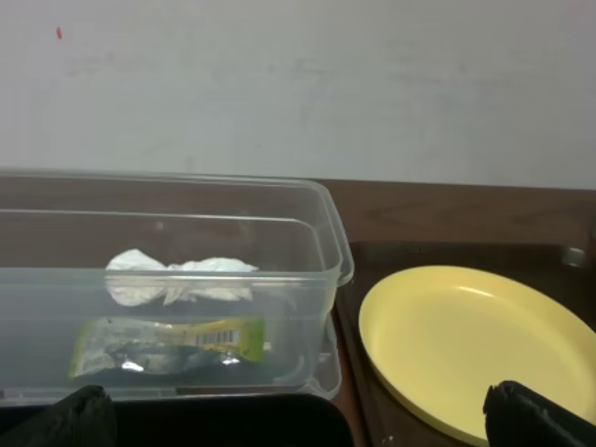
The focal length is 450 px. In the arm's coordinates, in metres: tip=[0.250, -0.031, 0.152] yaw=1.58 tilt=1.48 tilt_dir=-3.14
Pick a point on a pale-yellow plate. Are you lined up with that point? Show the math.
Pale-yellow plate: at (464, 331)
Spot straight below the gripper: below the image
Offset right in the image ≈ 0.149 m
Offset up in the image ≈ 0.211 m
Image right, in the arm's axes = (cos(yaw), sin(yaw)) = (cos(1.58), sin(1.58)) = (-0.009, 1.000)
Image up, in the arm's axes = (-sin(yaw), cos(yaw)) = (-1.000, -0.009)
Move = offset right * image right + offset up * image up = 0.149 * (-0.009, 1.000) + 0.211 * (-1.000, -0.009) = (-0.212, 0.147) m
Goal = tip + move = (0.250, -0.031) + (-0.212, 0.147) = (0.038, 0.116) m
Distance to move = sqrt((-0.212)^2 + 0.147^2) = 0.258 m
Lined up (within 0.02 m)? 0.258 >= 0.02, so no
